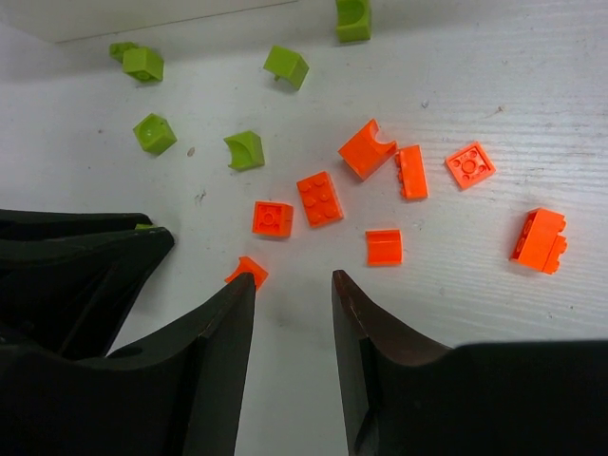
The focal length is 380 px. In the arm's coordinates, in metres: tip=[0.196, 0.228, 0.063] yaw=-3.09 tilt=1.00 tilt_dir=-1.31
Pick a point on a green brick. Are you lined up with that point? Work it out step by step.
Green brick: pixel (286, 64)
Spot straight below the gripper: (322, 276)
Gap right in the picture ≈ -0.011 m
Gap up in the picture ≈ 0.104 m
Picture right, in the arm's axes = (cos(yaw), sin(yaw)) = (cos(-3.09), sin(-3.09)) = (-0.999, -0.052)
Picture up, in the arm's axes = (-sin(yaw), cos(yaw)) = (0.052, -0.999)
Move = gap right × picture right + gap up × picture up = -0.011 × (-0.999, -0.052) + 0.104 × (0.052, -0.999) = (0.016, -0.103) m
Goal = tip + move = (0.196, 0.228) + (0.016, -0.103) = (0.212, 0.125) m
Length of the move = √(0.016² + (-0.103)²) = 0.104 m
Lined up (within 0.02 m)? 0.104 ≥ 0.02, so no
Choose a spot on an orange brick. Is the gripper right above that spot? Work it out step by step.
Orange brick: pixel (273, 218)
Spot straight below the gripper: (322, 276)
Gap right in the picture ≈ -0.022 m
Gap up in the picture ≈ 0.029 m
Picture right, in the arm's axes = (cos(yaw), sin(yaw)) = (cos(-3.09), sin(-3.09)) = (-0.999, -0.052)
Picture up, in the arm's axes = (-sin(yaw), cos(yaw)) = (0.052, -0.999)
Move = gap right × picture right + gap up × picture up = -0.022 × (-0.999, -0.052) + 0.029 × (0.052, -0.999) = (0.023, -0.028) m
Goal = tip + move = (0.196, 0.228) + (0.023, -0.028) = (0.219, 0.200) m
Length of the move = √(0.023² + (-0.028)²) = 0.036 m
Lined up (within 0.02 m)? 0.036 ≥ 0.02, so no
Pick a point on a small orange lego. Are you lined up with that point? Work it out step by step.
Small orange lego: pixel (469, 165)
Spot straight below the gripper: (322, 276)
Gap right in the picture ≈ 0.071 m
Gap up in the picture ≈ 0.049 m
Picture right, in the arm's axes = (cos(yaw), sin(yaw)) = (cos(-3.09), sin(-3.09)) = (-0.999, -0.052)
Picture up, in the arm's axes = (-sin(yaw), cos(yaw)) = (0.052, -0.999)
Move = gap right × picture right + gap up × picture up = 0.071 × (-0.999, -0.052) + 0.049 × (0.052, -0.999) = (-0.068, -0.053) m
Goal = tip + move = (0.196, 0.228) + (-0.068, -0.053) = (0.128, 0.175) m
Length of the move = √((-0.068)² + (-0.053)²) = 0.086 m
Lined up (within 0.02 m)? 0.086 ≥ 0.02, so no
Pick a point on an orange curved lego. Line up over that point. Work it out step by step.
Orange curved lego: pixel (364, 154)
Spot straight below the gripper: (322, 276)
Gap right in the picture ≈ 0.026 m
Gap up in the picture ≈ 0.056 m
Picture right, in the arm's axes = (cos(yaw), sin(yaw)) = (cos(-3.09), sin(-3.09)) = (-0.999, -0.052)
Picture up, in the arm's axes = (-sin(yaw), cos(yaw)) = (0.052, -0.999)
Move = gap right × picture right + gap up × picture up = 0.026 × (-0.999, -0.052) + 0.056 × (0.052, -0.999) = (-0.023, -0.057) m
Goal = tip + move = (0.196, 0.228) + (-0.023, -0.057) = (0.173, 0.171) m
Length of the move = √((-0.023)² + (-0.057)²) = 0.061 m
Lined up to begin with (within 0.02 m)? 0.061 ≥ 0.02, so no
